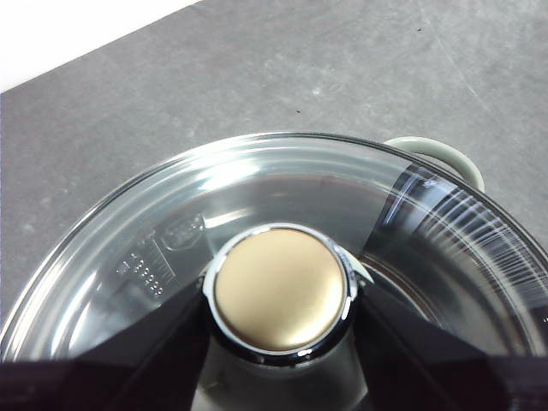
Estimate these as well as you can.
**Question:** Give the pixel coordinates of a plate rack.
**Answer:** not found

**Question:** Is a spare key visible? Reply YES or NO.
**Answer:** NO

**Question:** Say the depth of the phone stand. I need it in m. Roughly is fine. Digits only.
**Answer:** not in the image

**Question:** Is the knob at less than 0.043 m from the camera? Reply YES or NO.
**Answer:** NO

